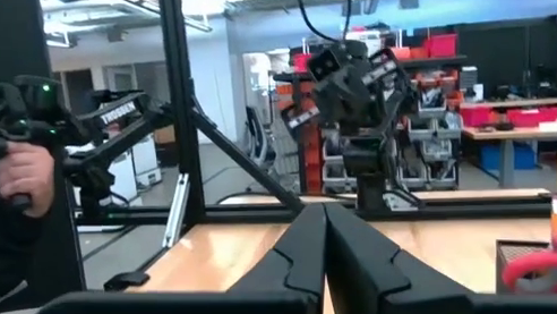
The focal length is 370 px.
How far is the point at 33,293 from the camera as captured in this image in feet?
6.50

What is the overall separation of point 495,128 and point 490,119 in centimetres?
11.6

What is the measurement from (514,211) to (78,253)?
81.75 inches

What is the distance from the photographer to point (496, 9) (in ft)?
13.83

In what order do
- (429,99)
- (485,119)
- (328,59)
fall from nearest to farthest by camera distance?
(328,59), (429,99), (485,119)

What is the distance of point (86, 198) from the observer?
0.80m

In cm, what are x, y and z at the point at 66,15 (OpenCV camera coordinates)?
(-260.8, -173.9, 449.2)

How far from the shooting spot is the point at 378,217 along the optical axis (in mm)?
689

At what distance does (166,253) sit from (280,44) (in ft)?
13.97

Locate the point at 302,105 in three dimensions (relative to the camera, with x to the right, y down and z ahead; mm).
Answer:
(37, -76, 547)

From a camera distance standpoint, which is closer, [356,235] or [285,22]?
[356,235]

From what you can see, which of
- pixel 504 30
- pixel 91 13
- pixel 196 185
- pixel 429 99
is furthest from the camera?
pixel 91 13

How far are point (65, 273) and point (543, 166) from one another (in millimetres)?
4092

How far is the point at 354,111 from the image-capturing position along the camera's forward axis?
511 millimetres

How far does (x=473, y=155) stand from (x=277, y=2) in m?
2.91

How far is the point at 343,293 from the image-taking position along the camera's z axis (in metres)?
0.08

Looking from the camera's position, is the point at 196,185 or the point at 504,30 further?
the point at 504,30

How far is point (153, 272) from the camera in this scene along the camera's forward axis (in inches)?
22.24

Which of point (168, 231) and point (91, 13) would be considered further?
point (91, 13)

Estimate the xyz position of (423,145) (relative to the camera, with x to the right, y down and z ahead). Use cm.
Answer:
(87.2, -6.8, 217.1)

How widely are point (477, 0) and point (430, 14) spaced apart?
0.55m

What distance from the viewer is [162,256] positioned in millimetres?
619

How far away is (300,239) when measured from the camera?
79mm
